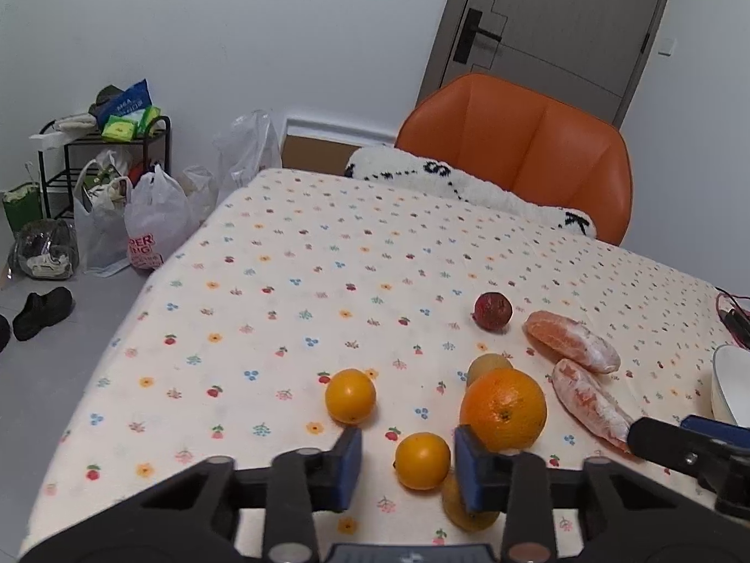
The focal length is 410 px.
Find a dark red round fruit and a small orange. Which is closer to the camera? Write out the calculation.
Dark red round fruit: at (492, 311), depth ~ 26.8 cm
Small orange: at (504, 405), depth ~ 17.7 cm
Depths: 17.7 < 26.8
Answer: small orange
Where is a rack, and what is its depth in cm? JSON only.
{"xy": [163, 135], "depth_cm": 128.7}
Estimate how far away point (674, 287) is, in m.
0.478
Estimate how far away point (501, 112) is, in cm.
72.7
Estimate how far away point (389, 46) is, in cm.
126.7
